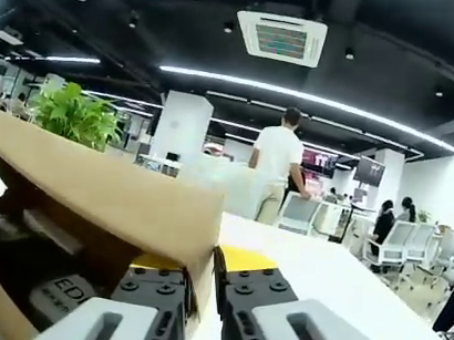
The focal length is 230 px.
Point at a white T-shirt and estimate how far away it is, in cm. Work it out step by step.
Pixel: (278, 144)
Edges: (278, 126), (278, 183)
Size in pixels = 183 - 126 = 57 px
True size ≈ 56.7 cm
Distance = focal length × true size / size in pixels = 230 × 56.7 / 57 = 228.8 cm
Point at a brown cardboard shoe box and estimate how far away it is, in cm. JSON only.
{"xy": [125, 210], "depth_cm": 9.9}
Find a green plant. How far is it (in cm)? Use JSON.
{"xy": [81, 119], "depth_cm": 72.3}
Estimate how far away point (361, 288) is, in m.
0.400
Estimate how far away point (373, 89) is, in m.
2.688
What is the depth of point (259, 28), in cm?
228.1
